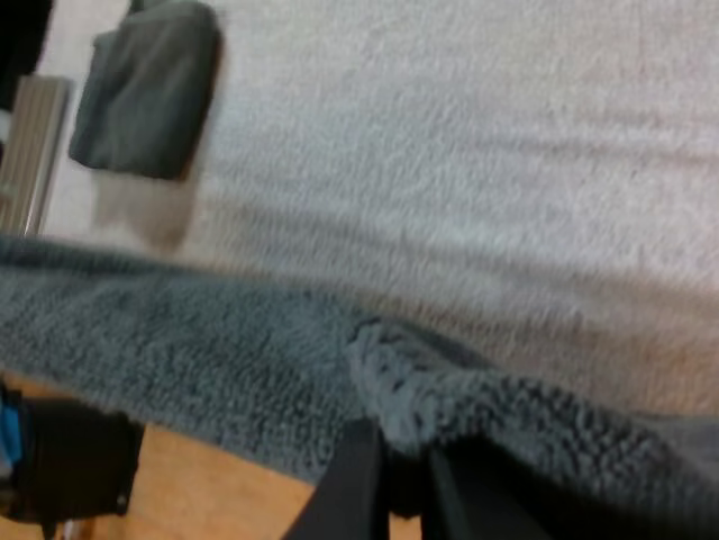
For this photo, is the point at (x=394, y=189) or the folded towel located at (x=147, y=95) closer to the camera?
The point at (x=394, y=189)
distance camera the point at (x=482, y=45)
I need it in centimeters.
42.1 centimeters
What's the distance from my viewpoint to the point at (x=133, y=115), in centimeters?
57.8 centimeters
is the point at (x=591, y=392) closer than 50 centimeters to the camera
Yep
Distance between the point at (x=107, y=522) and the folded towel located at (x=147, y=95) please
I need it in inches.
13.7 inches
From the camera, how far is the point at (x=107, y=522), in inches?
21.8 inches
